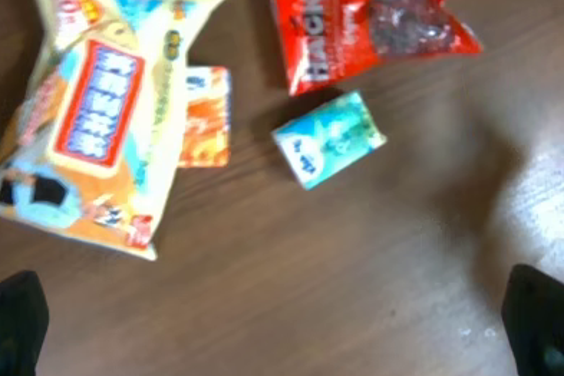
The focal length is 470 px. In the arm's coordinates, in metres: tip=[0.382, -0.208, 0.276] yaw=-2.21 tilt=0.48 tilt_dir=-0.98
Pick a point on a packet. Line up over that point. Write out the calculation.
Packet: at (78, 182)
Where the gripper would land: (215, 167)
Error right in the picture ≈ -0.097 m
Error up in the picture ≈ -0.007 m
Picture right, in the arm's axes = (cos(yaw), sin(yaw)) = (cos(-2.21), sin(-2.21)) = (-0.597, -0.803)
Picture up, in the arm's axes = (-sin(yaw), cos(yaw)) = (0.803, -0.597)
Move = error right × picture right + error up × picture up = -0.097 × (-0.597, -0.803) + (-0.007) × (0.803, -0.597) = (0.052, 0.082) m
Target = tip + move = (0.382, -0.208) + (0.052, 0.082) = (0.434, -0.126) m
Length of the move = √(0.052² + 0.082²) = 0.097 m
Lined up before the move (within 0.02 m)? 0.097 ≥ 0.02, so no
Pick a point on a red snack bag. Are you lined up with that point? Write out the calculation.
Red snack bag: at (360, 15)
Where the gripper would land: (215, 167)
Error right in the picture ≈ 0.103 m
Error up in the picture ≈ 0.118 m
Picture right, in the arm's axes = (cos(yaw), sin(yaw)) = (cos(-2.21), sin(-2.21)) = (-0.597, -0.803)
Picture up, in the arm's axes = (-sin(yaw), cos(yaw)) = (0.803, -0.597)
Move = error right × picture right + error up × picture up = 0.103 × (-0.597, -0.803) + 0.118 × (0.803, -0.597) = (0.033, -0.153) m
Target = tip + move = (0.382, -0.208) + (0.033, -0.153) = (0.415, -0.361) m
Length of the move = √(0.033² + (-0.153)²) = 0.157 m
Lined up (within 0.02 m)? 0.157 ≥ 0.02, so no
